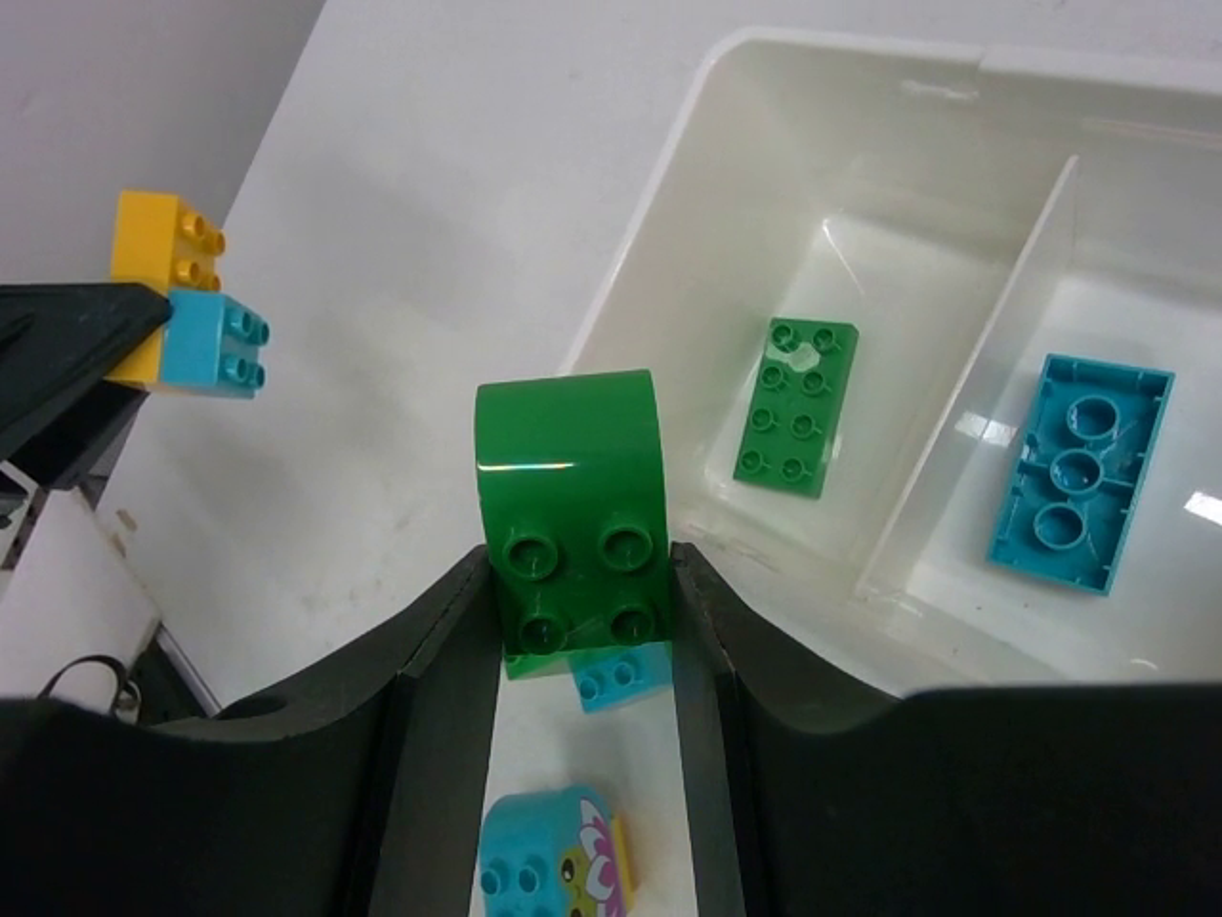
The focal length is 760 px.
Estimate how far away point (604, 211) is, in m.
0.35
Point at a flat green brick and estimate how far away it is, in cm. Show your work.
Pixel: (797, 405)
Opposite edges: (776, 490), (815, 321)
Apparent span = √((815 − 776)² + (490 − 321)²) = 173 px
Physical span ≈ 6.3 cm
Distance from the camera = focal length × physical span / apparent span = 760 × 6.3 / 173 = 27.7 cm
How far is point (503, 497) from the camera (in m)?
0.13
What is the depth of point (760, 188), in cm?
25.3
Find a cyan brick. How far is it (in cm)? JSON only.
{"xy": [216, 344], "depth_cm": 24.6}
